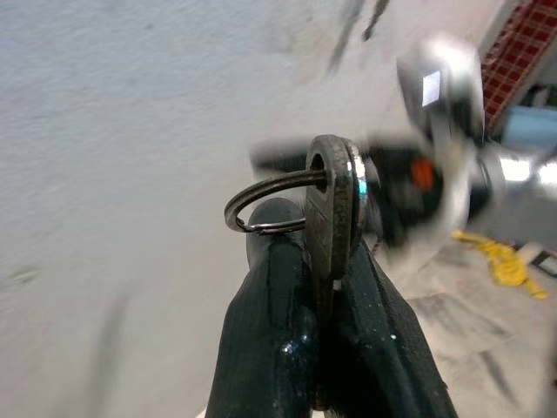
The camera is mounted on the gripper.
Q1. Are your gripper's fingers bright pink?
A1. No, they are black.

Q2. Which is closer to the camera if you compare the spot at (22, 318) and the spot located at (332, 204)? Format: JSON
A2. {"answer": "spot located at (332, 204)"}

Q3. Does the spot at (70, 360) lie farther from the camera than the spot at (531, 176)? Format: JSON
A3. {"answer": true}

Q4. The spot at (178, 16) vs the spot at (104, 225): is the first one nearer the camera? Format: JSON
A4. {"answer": true}

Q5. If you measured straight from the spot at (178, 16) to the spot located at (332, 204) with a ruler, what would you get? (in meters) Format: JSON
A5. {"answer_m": 0.201}

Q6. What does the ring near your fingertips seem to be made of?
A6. Shiny metal

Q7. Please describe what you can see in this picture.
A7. Your dark gripper fingers hold a key with a ring attached in front of a pale, marked surface, with blurry equipment and a yellow item in the background.

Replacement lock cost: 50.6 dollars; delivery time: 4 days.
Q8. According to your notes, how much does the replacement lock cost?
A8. The replacement lock costs 50.6 dollars.

